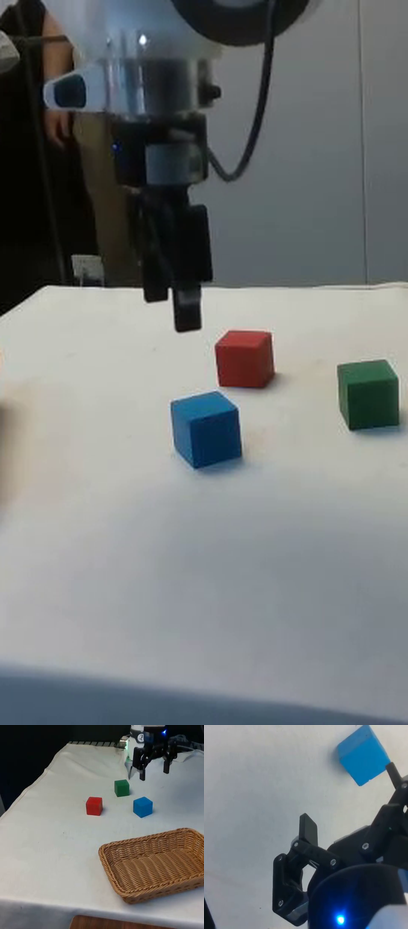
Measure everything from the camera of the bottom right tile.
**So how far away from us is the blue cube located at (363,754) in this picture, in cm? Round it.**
Approximately 32 cm.

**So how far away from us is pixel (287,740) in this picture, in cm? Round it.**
Approximately 37 cm.

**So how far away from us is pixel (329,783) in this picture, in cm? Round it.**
Approximately 40 cm.

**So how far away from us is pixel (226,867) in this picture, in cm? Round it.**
Approximately 53 cm.

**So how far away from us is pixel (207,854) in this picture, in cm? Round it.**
Approximately 51 cm.

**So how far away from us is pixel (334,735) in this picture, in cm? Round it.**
Approximately 36 cm.

